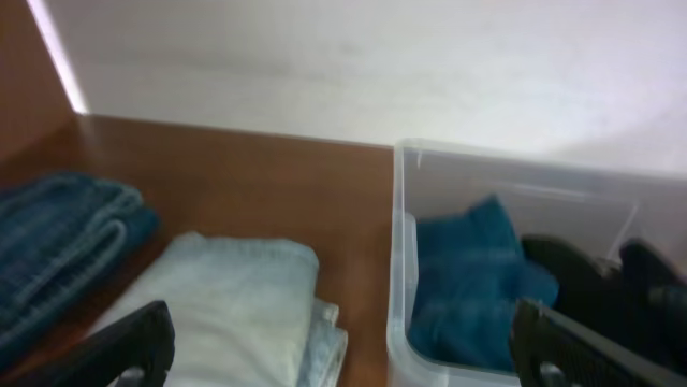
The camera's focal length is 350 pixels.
Find the distance between the blue garment at column 478, row 274 and the camera. Give it in inches. Leave out the unit.

13.0

Whether the container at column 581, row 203 is to the gripper's right.

Yes

How far would the fingers have to move in a straight line to touch the cloth at column 77, row 220 (inches)? Leave out the unit.

14.9

Could you tell me how far to the left or right the black garment at column 595, row 301 is from the fingers (inches)? Leave out the unit. Use signs: + is right.

9.2

find the forward offset of the container from the fingertips along the approach axis
Give it in inches. Leave out the unit.

11.5

Sideways, where's the blue garment at column 478, row 274 compared to the fingertips (inches)? Leave out the unit. Positive means right.

5.0

